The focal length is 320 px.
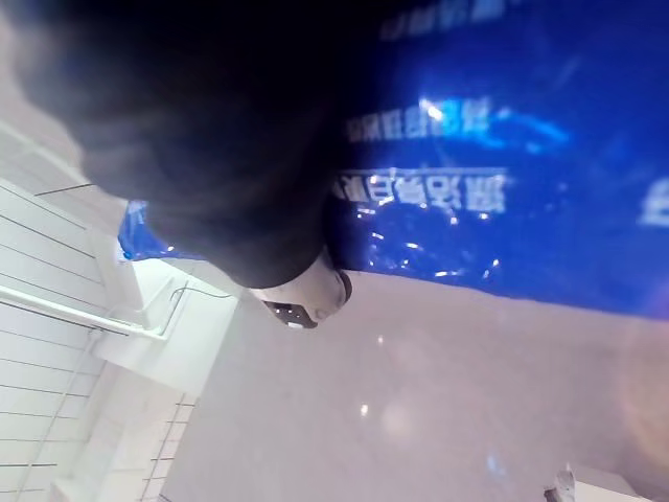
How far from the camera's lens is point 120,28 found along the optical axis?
38 mm

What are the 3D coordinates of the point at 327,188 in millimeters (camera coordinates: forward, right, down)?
(71, 0, -16)

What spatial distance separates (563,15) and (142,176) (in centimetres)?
7.9

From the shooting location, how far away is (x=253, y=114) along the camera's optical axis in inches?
1.92

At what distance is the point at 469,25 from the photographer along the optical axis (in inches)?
1.80

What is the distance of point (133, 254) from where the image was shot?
0.488ft

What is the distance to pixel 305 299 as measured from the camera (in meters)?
0.086

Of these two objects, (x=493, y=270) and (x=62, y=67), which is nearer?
(x=62, y=67)

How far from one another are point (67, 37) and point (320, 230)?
0.178ft

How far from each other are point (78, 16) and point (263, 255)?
0.152 feet

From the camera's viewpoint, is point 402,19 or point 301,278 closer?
point 402,19

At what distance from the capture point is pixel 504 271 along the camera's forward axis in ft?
0.206

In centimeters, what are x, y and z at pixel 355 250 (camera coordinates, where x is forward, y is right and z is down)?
(7.6, 0.7, -0.3)

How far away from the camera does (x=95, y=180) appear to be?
5.5 centimetres

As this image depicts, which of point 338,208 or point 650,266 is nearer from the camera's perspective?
point 650,266

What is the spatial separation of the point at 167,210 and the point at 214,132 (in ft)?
0.066

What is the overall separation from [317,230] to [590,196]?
0.052 m

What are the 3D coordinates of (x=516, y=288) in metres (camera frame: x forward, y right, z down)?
(0.064, 0.039, 0.005)

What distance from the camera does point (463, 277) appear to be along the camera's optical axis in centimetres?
6.8

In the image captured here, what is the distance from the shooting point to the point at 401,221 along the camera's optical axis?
6.7 cm

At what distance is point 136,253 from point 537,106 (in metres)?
0.157
